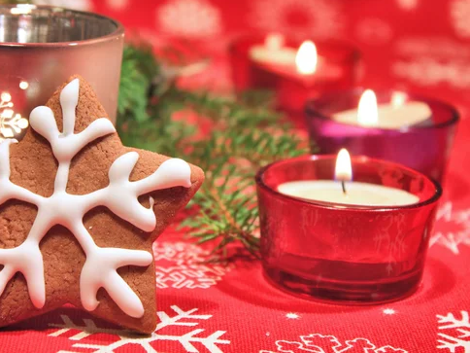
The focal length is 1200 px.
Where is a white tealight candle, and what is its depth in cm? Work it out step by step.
Position in the image: (347, 189)
Edges: (278, 186), (419, 197)
Size in pixels = sqrt((419 - 278)^2 + (197 - 186)^2) = 141 px
Physical size ≈ 4.2 cm
Depth = focal length * physical size / size in pixels = 1200 * 4.2 / 141 = 35.7 cm
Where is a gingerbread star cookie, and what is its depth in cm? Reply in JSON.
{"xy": [69, 216], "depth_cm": 30.6}
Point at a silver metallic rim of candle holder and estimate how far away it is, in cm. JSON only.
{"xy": [7, 8], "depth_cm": 35.6}
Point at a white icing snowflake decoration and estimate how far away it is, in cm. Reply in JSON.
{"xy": [68, 211], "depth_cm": 30.5}
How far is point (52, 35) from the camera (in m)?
0.360
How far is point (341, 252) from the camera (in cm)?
32.6
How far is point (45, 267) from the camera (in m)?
0.305
